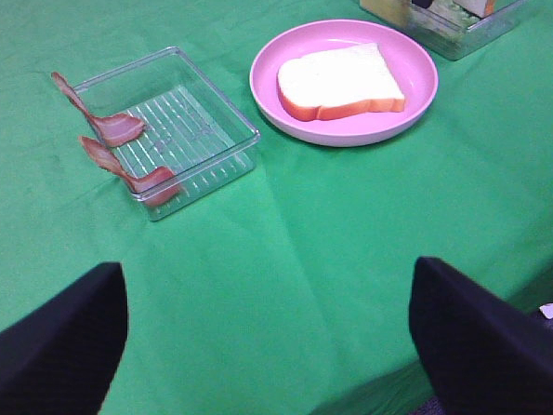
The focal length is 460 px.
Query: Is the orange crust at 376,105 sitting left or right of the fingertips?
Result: Right, no doubt.
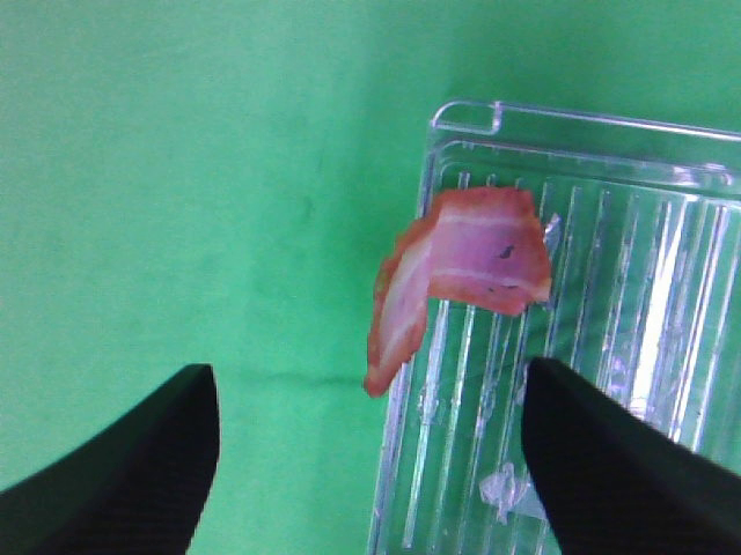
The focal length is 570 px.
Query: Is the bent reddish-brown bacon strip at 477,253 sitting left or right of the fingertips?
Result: Right, no doubt.
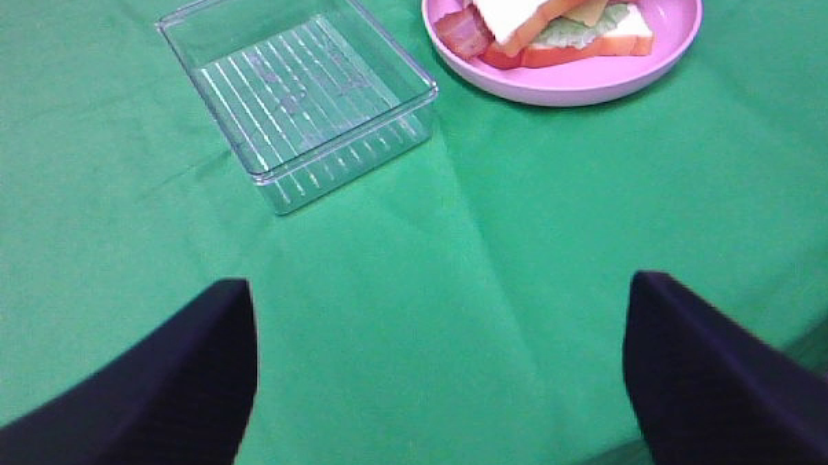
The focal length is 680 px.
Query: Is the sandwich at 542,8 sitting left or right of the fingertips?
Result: Right, no doubt.
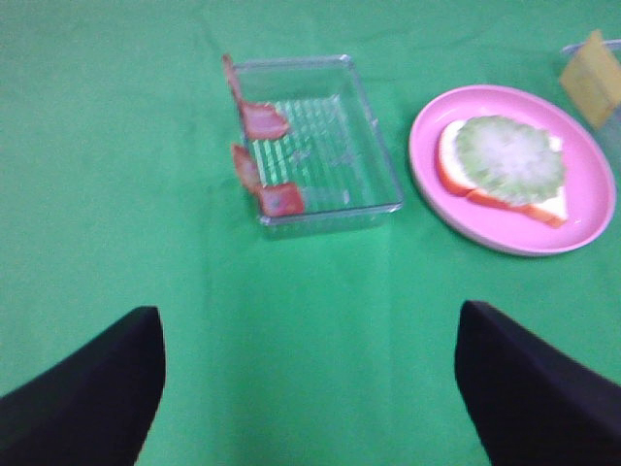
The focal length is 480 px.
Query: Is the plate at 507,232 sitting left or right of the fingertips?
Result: Right, no doubt.
